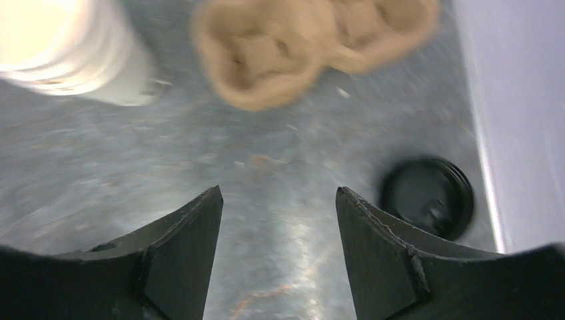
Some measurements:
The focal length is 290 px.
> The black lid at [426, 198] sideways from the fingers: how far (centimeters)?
Right 15.6cm
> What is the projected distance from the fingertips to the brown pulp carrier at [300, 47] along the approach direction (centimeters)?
About 16.8cm
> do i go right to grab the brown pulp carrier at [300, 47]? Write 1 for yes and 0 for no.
1
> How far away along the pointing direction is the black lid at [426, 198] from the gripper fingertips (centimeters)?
About 8.0cm
